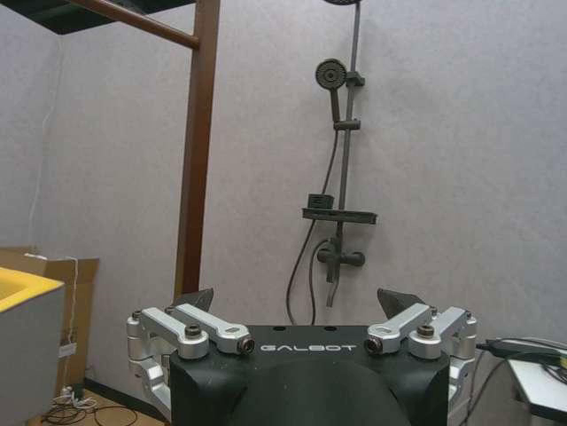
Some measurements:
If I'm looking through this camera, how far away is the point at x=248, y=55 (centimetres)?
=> 165.9 cm
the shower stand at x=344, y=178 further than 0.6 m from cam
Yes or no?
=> yes
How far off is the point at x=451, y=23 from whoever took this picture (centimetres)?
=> 132.4 cm
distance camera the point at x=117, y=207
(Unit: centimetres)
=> 195.6 cm
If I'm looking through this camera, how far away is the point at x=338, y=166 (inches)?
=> 57.5 in
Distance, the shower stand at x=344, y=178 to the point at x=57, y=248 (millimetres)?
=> 1833 mm
